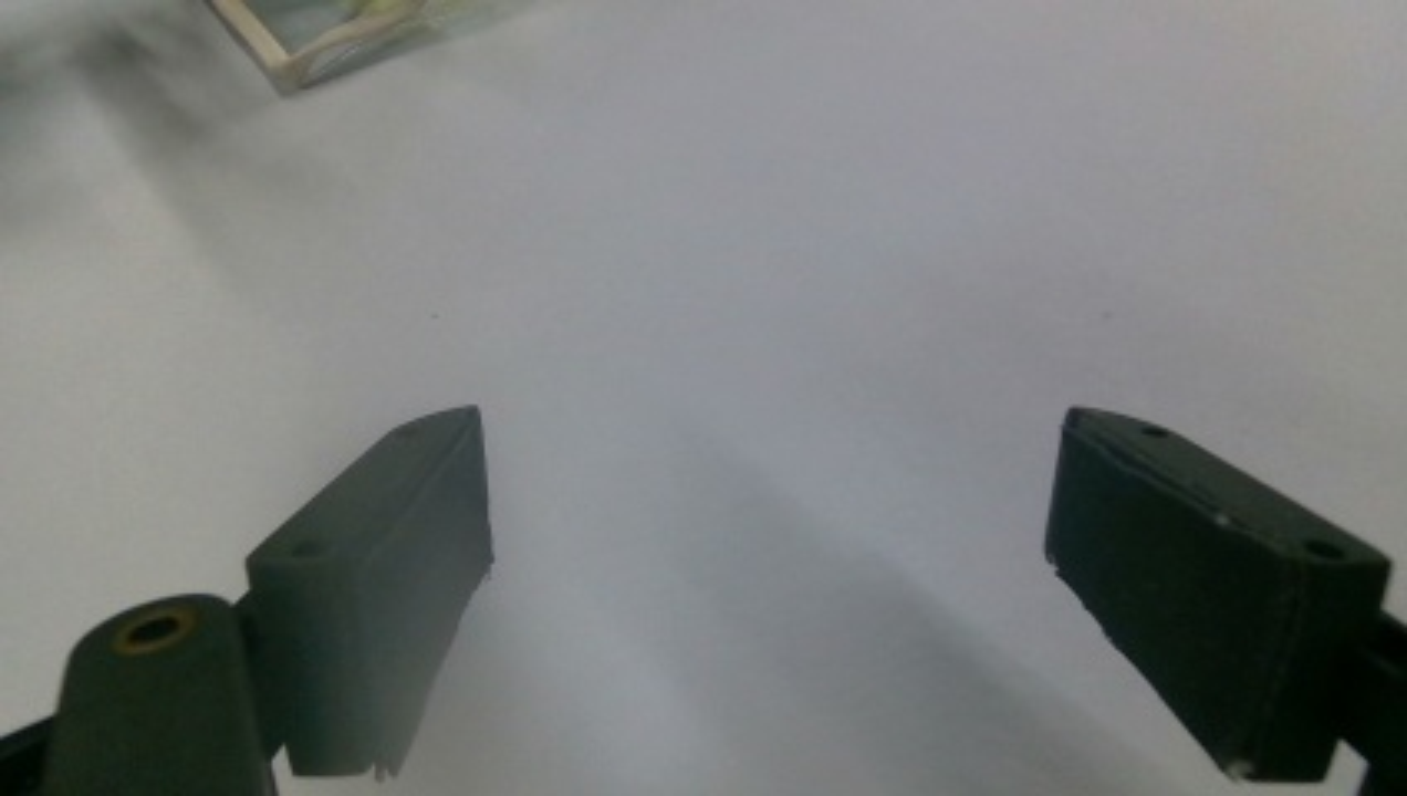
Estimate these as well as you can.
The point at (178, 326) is zero inches above the table.
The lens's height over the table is five inches.
